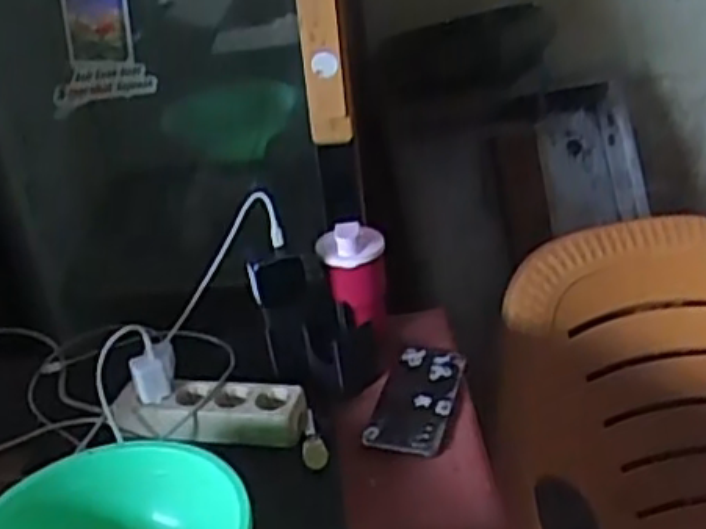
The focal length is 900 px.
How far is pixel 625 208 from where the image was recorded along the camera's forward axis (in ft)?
5.68

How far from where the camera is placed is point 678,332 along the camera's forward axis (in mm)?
1240

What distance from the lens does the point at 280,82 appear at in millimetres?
1699

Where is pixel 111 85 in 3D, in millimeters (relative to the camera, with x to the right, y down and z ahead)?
(-276, -205, 1025)

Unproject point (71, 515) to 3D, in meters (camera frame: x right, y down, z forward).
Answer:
(-0.238, 0.213, 0.759)

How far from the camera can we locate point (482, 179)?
1.61 m

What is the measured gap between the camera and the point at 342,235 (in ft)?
3.21

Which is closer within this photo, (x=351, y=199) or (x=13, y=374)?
(x=13, y=374)

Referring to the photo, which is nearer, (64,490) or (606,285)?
(64,490)

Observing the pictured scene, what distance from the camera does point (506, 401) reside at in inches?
45.68

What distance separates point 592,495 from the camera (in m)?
1.21

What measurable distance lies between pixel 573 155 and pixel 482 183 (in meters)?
0.21

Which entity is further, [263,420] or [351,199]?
[351,199]

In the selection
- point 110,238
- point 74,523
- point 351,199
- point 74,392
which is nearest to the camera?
point 74,523

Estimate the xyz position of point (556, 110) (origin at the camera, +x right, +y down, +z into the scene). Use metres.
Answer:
(0.383, -0.290, 1.688)

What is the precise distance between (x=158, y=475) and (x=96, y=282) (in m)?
0.53

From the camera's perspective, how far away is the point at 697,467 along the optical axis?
123.0cm

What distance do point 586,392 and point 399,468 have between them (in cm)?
43.7

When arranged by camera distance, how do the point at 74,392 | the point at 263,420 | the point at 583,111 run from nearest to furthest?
1. the point at 263,420
2. the point at 74,392
3. the point at 583,111

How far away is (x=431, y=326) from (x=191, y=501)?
15.14 inches

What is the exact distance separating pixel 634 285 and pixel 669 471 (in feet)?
0.85

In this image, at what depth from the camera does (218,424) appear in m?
0.91

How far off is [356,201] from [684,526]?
630 millimetres
